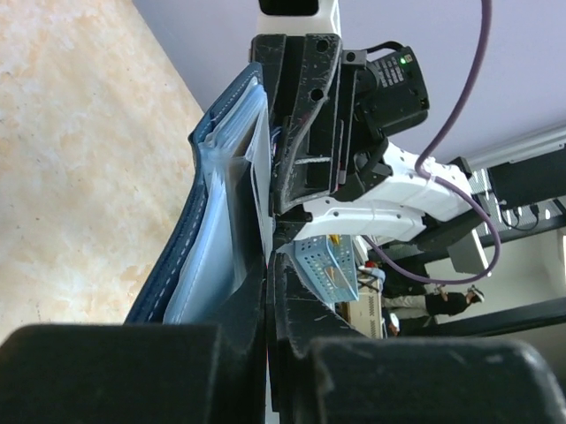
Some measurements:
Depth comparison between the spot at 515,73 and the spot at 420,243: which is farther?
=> The spot at 515,73.
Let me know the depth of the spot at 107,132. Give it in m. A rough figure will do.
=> 0.43m.
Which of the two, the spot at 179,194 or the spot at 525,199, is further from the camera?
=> The spot at 525,199.
